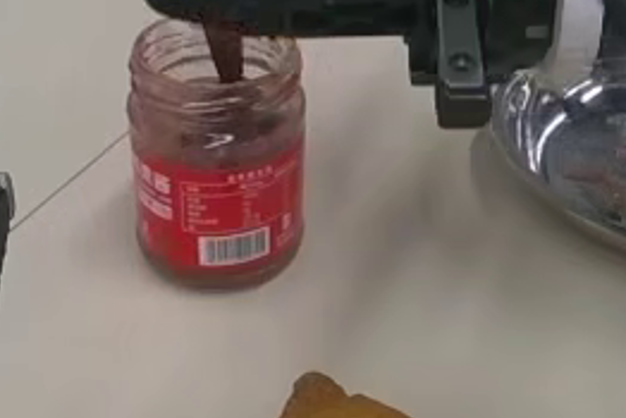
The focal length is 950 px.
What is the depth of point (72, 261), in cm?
33.6
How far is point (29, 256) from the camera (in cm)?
33.8
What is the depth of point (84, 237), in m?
0.35
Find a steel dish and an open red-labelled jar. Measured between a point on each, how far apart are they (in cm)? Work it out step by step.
Steel dish: at (617, 185), depth ≈ 34.1 cm
Open red-labelled jar: at (221, 166), depth ≈ 29.4 cm
Offset in the image plane ≈ 14.2 cm
Depth offset = 34.1 - 29.4 = 4.7 cm
Total distance = √(offset in the image plane² + depth offset²) = √(14.2² + 4.7²) = 15.0 cm
